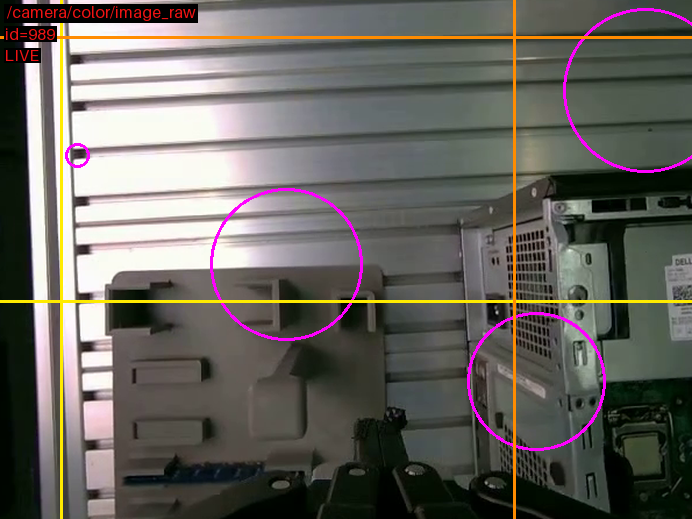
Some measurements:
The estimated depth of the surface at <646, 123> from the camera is 38.7 cm.
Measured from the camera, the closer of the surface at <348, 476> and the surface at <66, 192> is the surface at <348, 476>.
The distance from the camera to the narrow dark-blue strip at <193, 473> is 35.2 cm.
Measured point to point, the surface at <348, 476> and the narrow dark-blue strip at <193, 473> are 28.7 cm apart.
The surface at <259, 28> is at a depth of 38.3 cm.
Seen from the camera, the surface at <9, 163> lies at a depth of 118.7 cm.
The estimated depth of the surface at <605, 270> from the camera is 21.3 cm.
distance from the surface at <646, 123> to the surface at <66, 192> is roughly 48.9 cm
